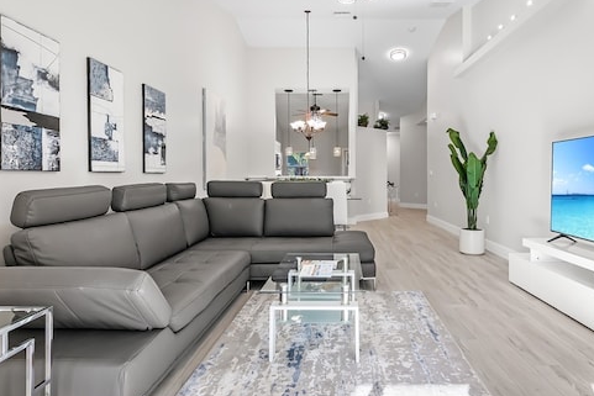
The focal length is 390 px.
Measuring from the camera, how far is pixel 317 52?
7.66 metres

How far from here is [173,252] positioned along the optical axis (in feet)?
11.3

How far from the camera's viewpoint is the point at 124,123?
363 centimetres

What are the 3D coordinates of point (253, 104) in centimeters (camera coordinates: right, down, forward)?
(-84, -188, 783)

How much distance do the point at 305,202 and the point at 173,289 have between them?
2163 mm

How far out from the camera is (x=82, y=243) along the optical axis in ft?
7.91

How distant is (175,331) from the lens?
2.08 m

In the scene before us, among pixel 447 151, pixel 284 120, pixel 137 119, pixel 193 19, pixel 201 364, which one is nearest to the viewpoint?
pixel 201 364

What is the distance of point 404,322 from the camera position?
282cm

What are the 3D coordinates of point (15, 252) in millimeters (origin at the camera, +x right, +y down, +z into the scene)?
(-1446, 275, 2180)

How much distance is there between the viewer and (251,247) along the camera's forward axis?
12.2 ft

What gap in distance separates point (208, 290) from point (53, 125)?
154 centimetres

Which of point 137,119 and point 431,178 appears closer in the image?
point 137,119

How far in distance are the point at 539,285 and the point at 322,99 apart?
790 centimetres

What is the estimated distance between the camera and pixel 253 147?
7.86 metres

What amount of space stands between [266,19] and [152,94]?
355 centimetres

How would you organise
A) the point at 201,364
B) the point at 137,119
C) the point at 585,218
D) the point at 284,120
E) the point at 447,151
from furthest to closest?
the point at 284,120
the point at 447,151
the point at 137,119
the point at 585,218
the point at 201,364

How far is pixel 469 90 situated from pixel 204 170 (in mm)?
4115

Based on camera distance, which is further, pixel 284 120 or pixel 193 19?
pixel 284 120

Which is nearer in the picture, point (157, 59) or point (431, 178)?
point (157, 59)

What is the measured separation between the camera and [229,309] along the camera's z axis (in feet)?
10.6

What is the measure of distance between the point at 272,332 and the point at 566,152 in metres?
2.95

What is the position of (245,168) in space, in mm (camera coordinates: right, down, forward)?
(-977, -581, 7629)
